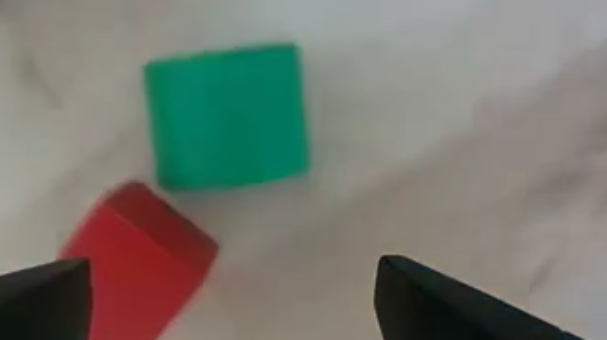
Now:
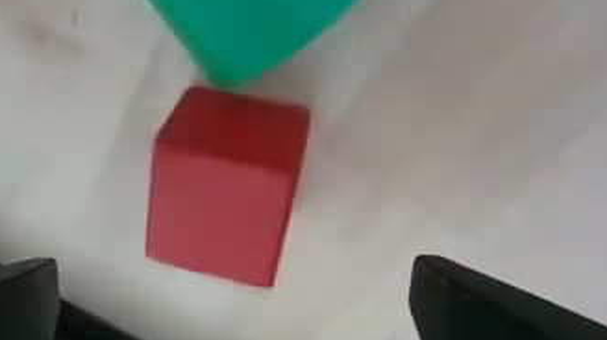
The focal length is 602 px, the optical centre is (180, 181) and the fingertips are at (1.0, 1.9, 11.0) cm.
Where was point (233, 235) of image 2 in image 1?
[123, 313]
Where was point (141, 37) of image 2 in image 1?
[115, 120]
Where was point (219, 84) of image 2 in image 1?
[163, 185]
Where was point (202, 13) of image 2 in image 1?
[187, 124]
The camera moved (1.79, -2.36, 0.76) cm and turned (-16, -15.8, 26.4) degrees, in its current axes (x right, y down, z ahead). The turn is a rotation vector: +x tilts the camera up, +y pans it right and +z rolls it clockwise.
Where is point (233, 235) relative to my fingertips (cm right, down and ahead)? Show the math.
In image 1: (123, 313)
Lens distortion: small
Without the rotation = (123, 313) rotated by (16, 15.8, -26.4) degrees = (312, 122)
Parallax in y = 122 − 235 = -113 px
Pixels from centre = 122 − 181 = -59 px
Depth = (focal length × move down − pixels from centre × move ahead) ÷ parallax = (602 × (-2.36) − (-59) × 0.76) ÷ (-113) = (-1420.72 − (-44.84)) ÷ (-113) = -1375.88 ÷ (-113) = 12.2 cm
Right of the camera = (x − centre x) × depth ÷ focal length = (233 − 180) × 12.2 ÷ 602 = 1.1 cm
Down from the camera = (y − centre y) × depth ÷ focal length = (235 − 181) × 12.2 ÷ 602 = 1.1 cm
Offset = (right, down, depth) − fingertips = (1.1, 1.1, 12.2) − (1.0, 1.9, 11.0) = (0.1, -0.8, 1.2) cm
Between the fingers? maybe
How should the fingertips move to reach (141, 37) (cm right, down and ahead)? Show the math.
In image 1: (115, 120)
Lens distortion: small
Without the rotation = (115, 120) rotated by (16, 15.8, -26.4) degrees = (216, -55)
Parallax in y = -55 − 37 = -92 px
Pixels from centre = -55 − 181 = -236 px
Depth = (focal length × move down − pixels from centre × move ahead) ÷ parallax = (602 × (-2.36) − (-236) × 0.76) ÷ (-92) = (-1420.72 − (-179.36)) ÷ (-92) = -1241.36 ÷ (-92) = 13.5 cm
Right of the camera = (x − centre x) × depth ÷ focal length = (141 − 180) × 13.5 ÷ 602 = -0.9 cm
Down from the camera = (y − centre y) × depth ÷ focal length = (37 − 181) × 13.5 ÷ 602 = -3.2 cm
Offset = (right, down, depth) − fingertips = (-0.9, -3.2, 13.5) − (1.0, 1.9, 11.0) = (-1.9, -5.1, 2.5) cm
Between the fingers? no
